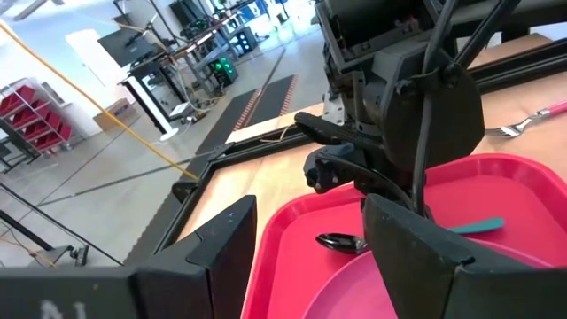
(1) The distance from the gripper fingertips to the red tray at (489, 185) is what? Roughly is fine. Spell it out.
Solution: thirty-three centimetres
